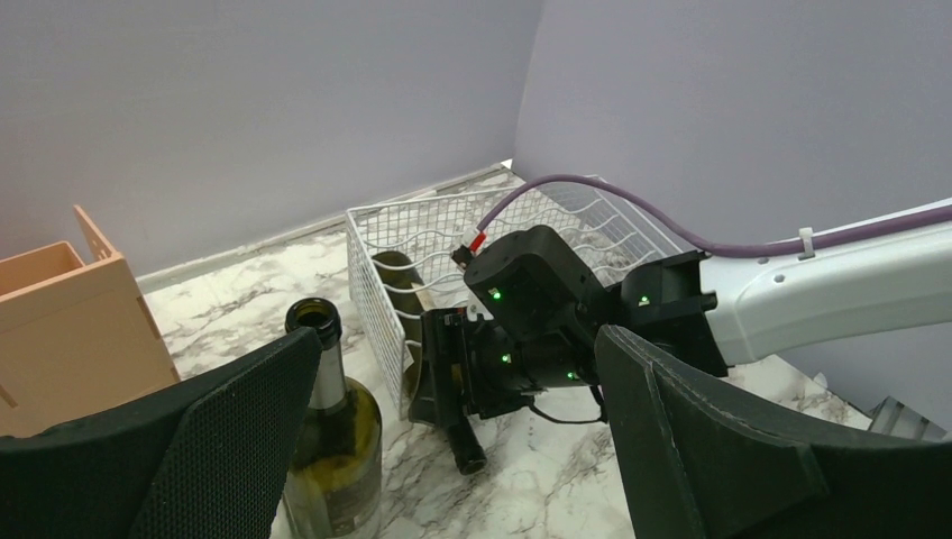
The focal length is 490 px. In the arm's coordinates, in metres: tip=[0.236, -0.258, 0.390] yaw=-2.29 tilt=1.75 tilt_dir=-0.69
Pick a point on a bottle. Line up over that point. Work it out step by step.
Bottle: at (331, 483)
Going straight down, the gripper lands: below the picture
Offset right in the picture ≈ -0.061 m
Offset up in the picture ≈ 0.057 m
Picture right, in the arm's axes = (cos(yaw), sin(yaw)) = (cos(-2.29), sin(-2.29)) = (-0.659, -0.752)
Picture up, in the arm's axes = (-sin(yaw), cos(yaw)) = (0.752, -0.659)
Move = offset right × picture right + offset up × picture up = -0.061 × (-0.659, -0.752) + 0.057 × (0.752, -0.659) = (0.083, 0.008) m
Goal = tip + move = (0.236, -0.258) + (0.083, 0.008) = (0.319, -0.250) m
Distance to move = √(0.083² + 0.008²) = 0.083 m
Lined up before the move (within 0.02 m)? 0.083 ≥ 0.02, so no
